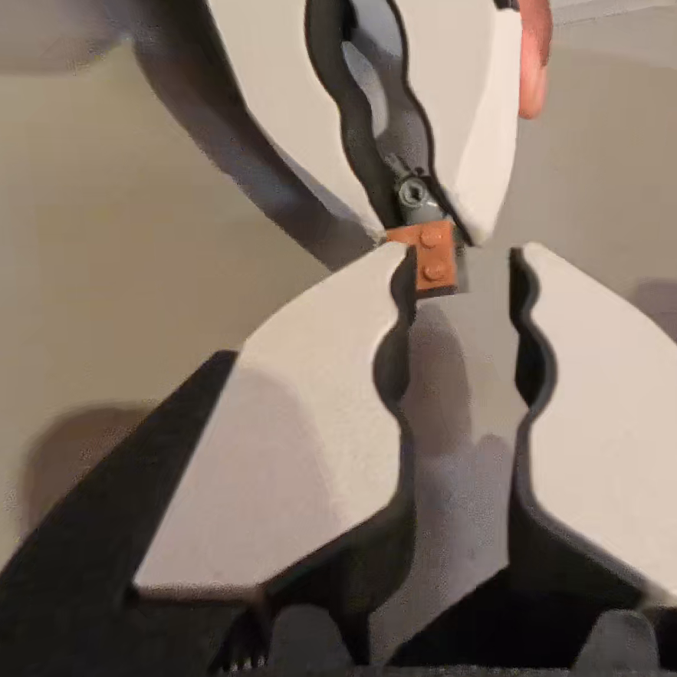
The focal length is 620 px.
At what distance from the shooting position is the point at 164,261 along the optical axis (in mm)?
190

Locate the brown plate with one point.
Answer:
[435, 264]

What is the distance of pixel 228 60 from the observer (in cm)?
15.3

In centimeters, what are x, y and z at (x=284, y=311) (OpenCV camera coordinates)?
(-0.8, -0.5, 10.8)

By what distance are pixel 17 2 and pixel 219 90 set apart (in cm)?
6.6

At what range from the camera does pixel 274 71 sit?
0.487ft

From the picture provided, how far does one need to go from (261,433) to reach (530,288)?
54 mm

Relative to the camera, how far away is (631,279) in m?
0.208

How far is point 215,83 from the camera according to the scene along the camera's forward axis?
8.40 inches

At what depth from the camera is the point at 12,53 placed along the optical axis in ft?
0.681

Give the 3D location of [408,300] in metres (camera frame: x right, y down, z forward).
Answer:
(0.014, -0.008, 0.117)

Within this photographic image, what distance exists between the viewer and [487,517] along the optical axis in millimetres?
175

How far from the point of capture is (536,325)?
0.319 ft
